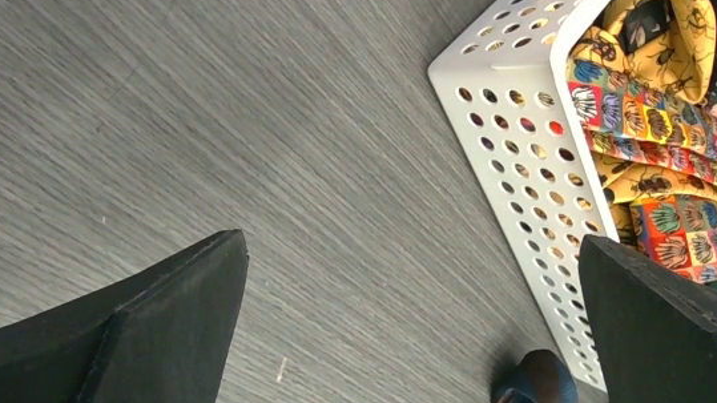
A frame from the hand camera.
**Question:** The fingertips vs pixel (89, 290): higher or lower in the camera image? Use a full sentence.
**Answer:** The fingertips are higher in the camera image.

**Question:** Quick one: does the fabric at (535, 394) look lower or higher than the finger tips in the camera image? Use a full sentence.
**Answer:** In the camera image, the fabric at (535, 394) appears lower than the finger tips.

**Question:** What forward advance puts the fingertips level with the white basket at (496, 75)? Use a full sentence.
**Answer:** The axial distance from the jaws to the white basket at (496, 75) is 11.0 cm.

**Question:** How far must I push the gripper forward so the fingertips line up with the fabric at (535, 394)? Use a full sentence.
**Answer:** Ignoring sideways offset, the fabric at (535, 394) is ahead of the fingertips along the approach axis by 3.1 cm.

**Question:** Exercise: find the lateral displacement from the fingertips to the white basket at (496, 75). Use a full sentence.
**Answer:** In the left-right direction, the white basket at (496, 75) is displaced from the claw by 3.7 cm to the right.

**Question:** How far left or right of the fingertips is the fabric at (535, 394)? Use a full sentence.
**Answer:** The TCP must translate sideways to align with the fabric at (535, 394), by 6.9 cm to the right.

